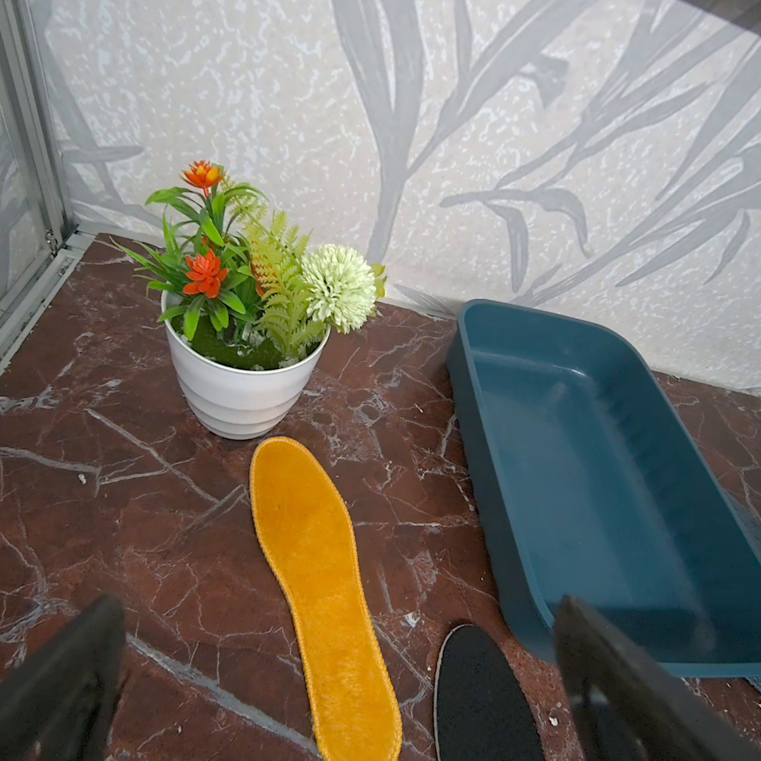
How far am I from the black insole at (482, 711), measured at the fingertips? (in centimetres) roughly 29.1cm
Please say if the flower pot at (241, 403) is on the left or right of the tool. left
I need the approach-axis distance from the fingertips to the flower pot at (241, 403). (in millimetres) roughly 217mm
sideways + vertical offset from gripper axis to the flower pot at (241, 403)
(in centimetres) left 7.6cm and down 7.3cm
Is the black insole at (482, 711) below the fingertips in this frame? yes
